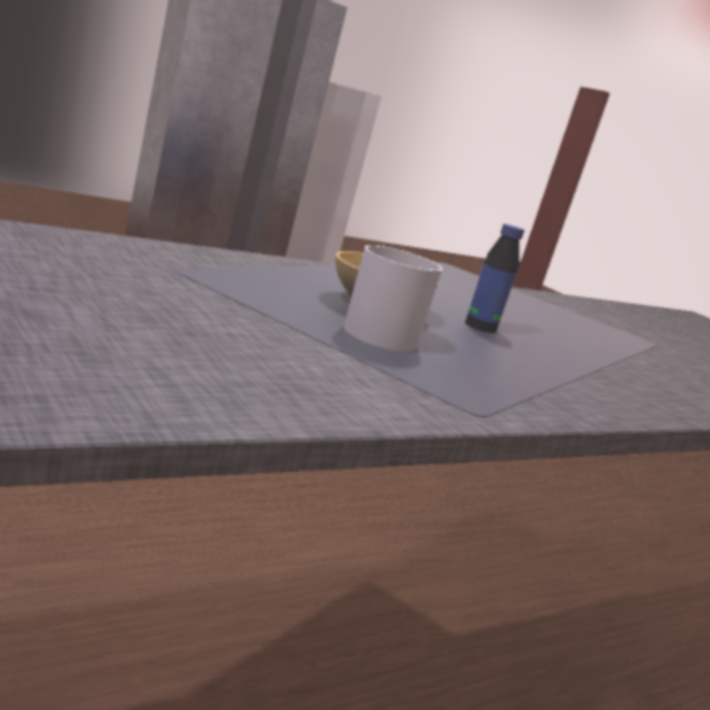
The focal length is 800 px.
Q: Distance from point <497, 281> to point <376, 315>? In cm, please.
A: 25.4 cm
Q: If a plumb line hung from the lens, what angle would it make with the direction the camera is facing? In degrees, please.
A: 73°
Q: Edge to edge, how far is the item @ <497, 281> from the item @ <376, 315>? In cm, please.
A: 16.2 cm
